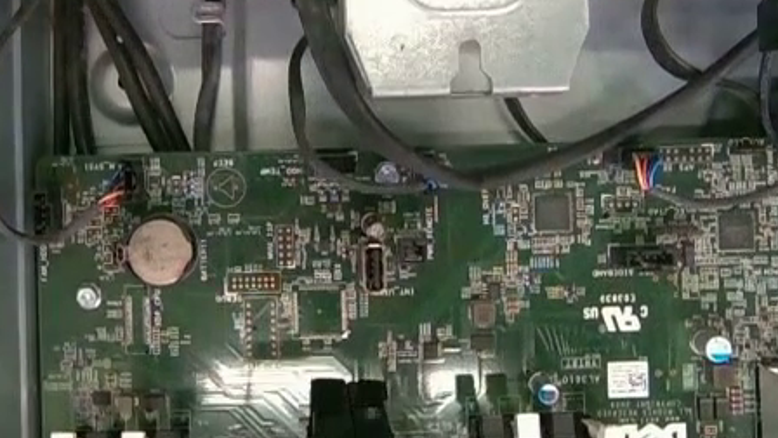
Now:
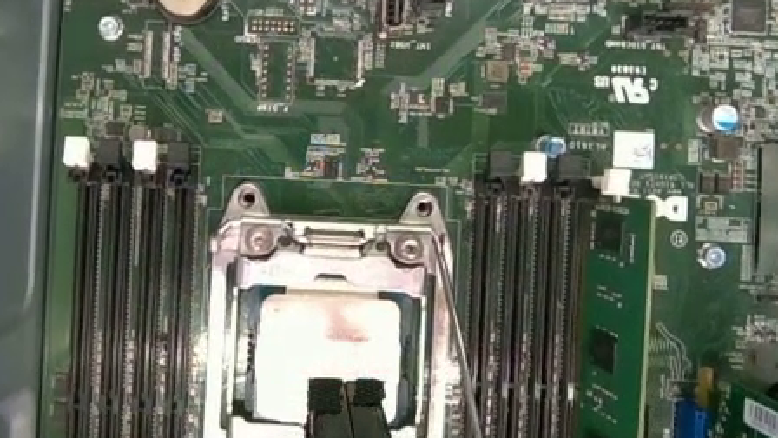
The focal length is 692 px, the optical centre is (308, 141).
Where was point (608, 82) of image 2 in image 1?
[598, 313]
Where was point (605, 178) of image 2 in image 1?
[600, 435]
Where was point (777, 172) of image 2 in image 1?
[775, 396]
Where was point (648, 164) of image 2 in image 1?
[644, 392]
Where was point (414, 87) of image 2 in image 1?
[401, 334]
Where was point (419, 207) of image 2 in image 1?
out of view
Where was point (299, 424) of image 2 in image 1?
out of view
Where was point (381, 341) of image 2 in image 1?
out of view
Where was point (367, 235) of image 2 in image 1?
out of view
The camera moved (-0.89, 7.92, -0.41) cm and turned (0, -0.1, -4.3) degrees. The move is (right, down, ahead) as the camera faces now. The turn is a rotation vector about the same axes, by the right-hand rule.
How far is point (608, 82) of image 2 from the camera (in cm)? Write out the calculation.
In image 1: (598, 313)
Lens distortion: small
Corrected for the turn = (598, 313) rotated by (0, 0.1, 4.3) degrees = (586, 334)
Parallax in y = 334 − 82 = 252 px
Pixels from centre = 334 − 141 = 193 px
Depth = (focal length × move down − pixels from centre × move ahead) / parallax = (692 × 7.92 − 193 × (-0.41)) / 252 = (5480.64 − (-79.13)) / 252 = 5559.77 / 252 = 22.1 cm
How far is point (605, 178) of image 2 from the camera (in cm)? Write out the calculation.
In image 1: (600, 435)
Lens distortion: small
Corrected for the turn = (600, 435) rotated by (0, 0.1, 4.3) degrees = (579, 456)
Parallax in y = 456 − 178 = 278 px
Pixels from centre = 456 − 141 = 315 px
Depth = (focal length × move down − pixels from centre × move ahead) / parallax = (692 × 7.92 − 315 × (-0.41)) / 278 = (5480.64 − (-129.15)) / 278 = 5609.79 / 278 = 20.2 cm
